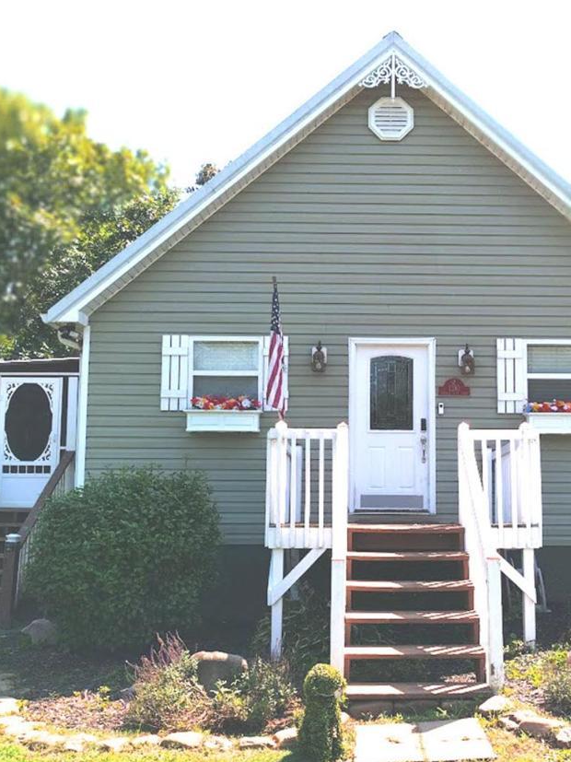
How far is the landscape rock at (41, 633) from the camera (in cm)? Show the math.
Edges: (21, 631), (57, 631)
True span ≈ 34.2 cm
Apparent span = 57 - 21 = 36 px
Focal length ≈ 830 px
Distance from the camera = focal length * true span / apparent span = 830 * 34.2 / 36 = 788.5 cm
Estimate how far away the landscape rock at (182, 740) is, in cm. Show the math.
Edges: (161, 740), (203, 740)
True span ≈ 28.4 cm
Apparent span = 203 - 161 = 42 px
Distance from the camera = focal length * true span / apparent span = 830 * 28.4 / 42 = 561.2 cm
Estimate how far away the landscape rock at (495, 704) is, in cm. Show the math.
Edges: (477, 712), (510, 699)
True span ≈ 25.7 cm
Apparent span = sqrt((510 - 477)^2 + (712 - 699)^2) = 35 px
Distance from the camera = focal length * true span / apparent span = 830 * 25.7 / 35 = 609.5 cm
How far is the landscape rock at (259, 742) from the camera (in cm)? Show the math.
Edges: (237, 743), (275, 742)
True span ≈ 24.9 cm
Apparent span = sqrt((275 - 237)^2 + (743 - 742)^2) = 38 px
Distance from the camera = focal length * true span / apparent span = 830 * 24.9 / 38 = 543.9 cm
